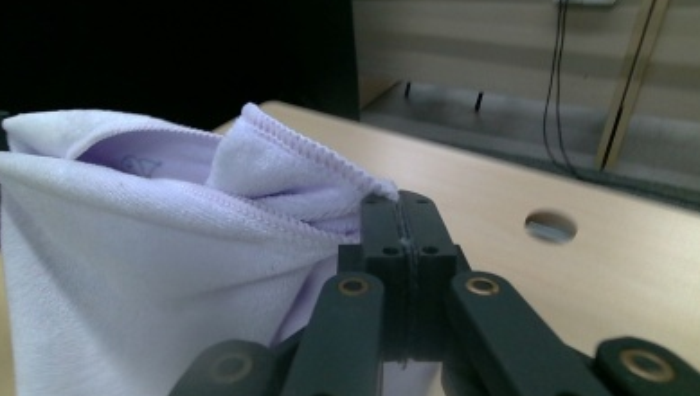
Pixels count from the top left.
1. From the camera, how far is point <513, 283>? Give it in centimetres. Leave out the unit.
35.0
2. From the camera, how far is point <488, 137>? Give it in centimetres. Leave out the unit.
165.4
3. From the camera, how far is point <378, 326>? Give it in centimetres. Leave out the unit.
6.0
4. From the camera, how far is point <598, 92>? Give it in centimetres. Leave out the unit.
129.7
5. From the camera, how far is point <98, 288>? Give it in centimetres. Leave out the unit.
16.5
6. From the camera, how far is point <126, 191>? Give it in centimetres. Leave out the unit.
12.0
